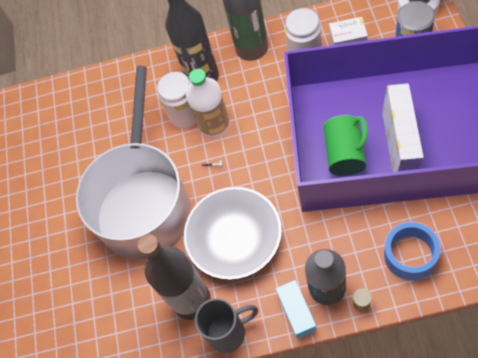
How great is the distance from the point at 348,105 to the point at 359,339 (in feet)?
3.014

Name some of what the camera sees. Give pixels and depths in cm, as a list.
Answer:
- jar [176, 99]: 131.7 cm

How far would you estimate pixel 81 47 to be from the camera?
106.33 inches

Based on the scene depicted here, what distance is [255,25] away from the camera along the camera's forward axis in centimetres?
136.9

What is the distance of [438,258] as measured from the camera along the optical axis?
120.6 centimetres

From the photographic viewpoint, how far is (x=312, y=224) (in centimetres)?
127.3

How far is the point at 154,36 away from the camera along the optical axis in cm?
266.9

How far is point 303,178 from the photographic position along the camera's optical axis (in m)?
1.316

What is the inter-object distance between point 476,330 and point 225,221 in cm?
106.6

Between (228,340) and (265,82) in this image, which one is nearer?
(228,340)

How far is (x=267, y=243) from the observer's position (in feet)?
4.107

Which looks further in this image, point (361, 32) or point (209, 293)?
point (361, 32)

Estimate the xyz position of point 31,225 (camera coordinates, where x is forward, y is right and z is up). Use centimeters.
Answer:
(136.6, -43.0, -9.7)

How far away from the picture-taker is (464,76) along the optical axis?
53.67 inches

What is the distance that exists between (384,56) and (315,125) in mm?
196

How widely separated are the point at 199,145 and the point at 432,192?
48.1cm

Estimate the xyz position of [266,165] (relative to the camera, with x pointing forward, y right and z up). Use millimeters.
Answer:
(1345, 56, 28)

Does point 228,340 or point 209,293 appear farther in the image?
point 209,293
